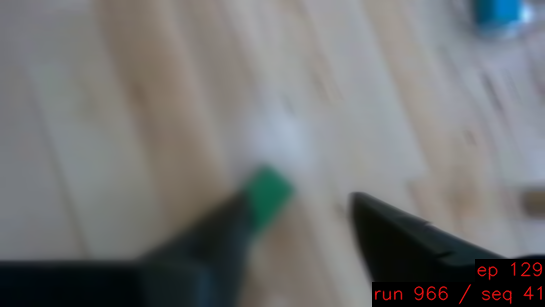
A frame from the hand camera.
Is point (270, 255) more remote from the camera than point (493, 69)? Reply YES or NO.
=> NO
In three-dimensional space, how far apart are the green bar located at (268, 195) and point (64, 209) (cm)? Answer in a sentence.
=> I get 11.4 cm.
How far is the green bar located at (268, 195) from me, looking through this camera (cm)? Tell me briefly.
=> Depth: 16.0 cm.
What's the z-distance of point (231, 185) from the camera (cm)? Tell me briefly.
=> Close to 17.0 cm.
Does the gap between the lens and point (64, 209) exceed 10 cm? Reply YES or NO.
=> YES
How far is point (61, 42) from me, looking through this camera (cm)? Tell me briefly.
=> About 16.2 cm.
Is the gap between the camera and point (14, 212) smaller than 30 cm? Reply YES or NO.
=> YES
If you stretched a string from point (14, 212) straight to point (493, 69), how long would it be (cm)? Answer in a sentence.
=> They're about 33.5 cm apart.
